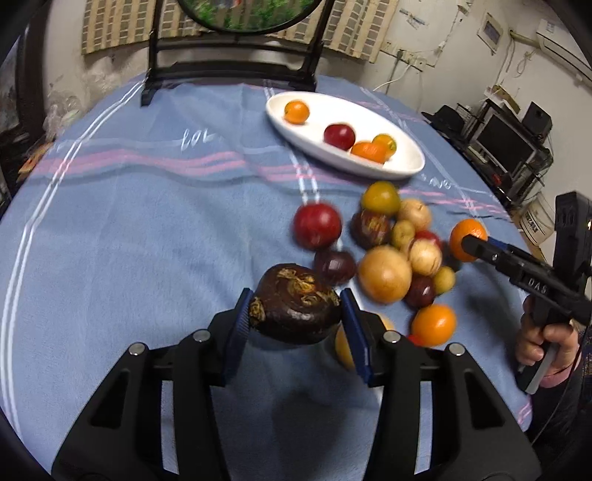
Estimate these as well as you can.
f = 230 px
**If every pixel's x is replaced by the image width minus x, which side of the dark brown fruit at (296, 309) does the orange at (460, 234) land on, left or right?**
left

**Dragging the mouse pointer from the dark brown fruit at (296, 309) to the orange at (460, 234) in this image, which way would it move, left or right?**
right

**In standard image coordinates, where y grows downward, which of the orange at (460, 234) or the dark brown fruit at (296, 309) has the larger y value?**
the dark brown fruit

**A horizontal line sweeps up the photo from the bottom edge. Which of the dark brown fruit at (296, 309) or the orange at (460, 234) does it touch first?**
the dark brown fruit

